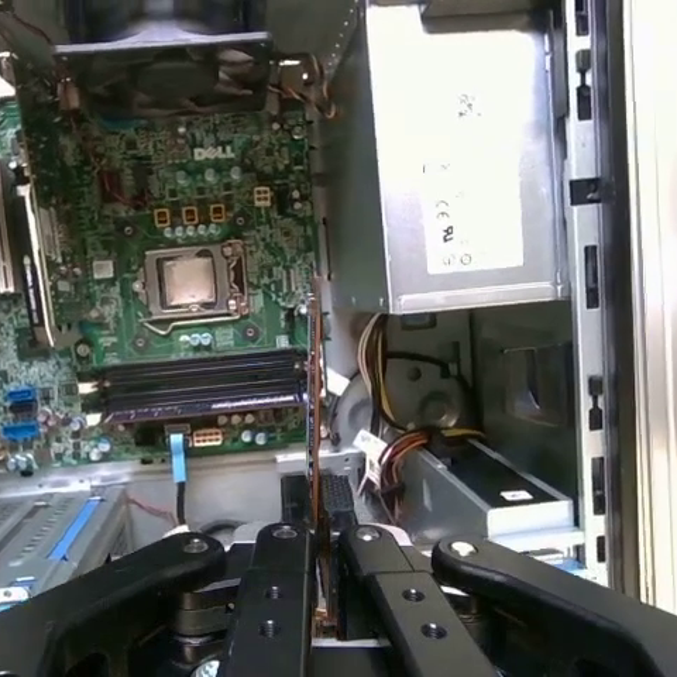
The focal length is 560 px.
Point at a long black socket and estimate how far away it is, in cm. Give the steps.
Location: (200, 382)
Edge pixels: (201, 358), (206, 414)
Size in pixels = sqrt((206 - 201)^2 + (414 - 358)^2) = 56 px
Actual size: about 3.9 cm
Depth = focal length * actual size / size in pixels = 560 * 3.9 / 56 = 39.0 cm
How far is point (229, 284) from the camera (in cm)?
37.5
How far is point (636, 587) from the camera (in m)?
0.243
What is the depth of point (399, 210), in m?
0.238
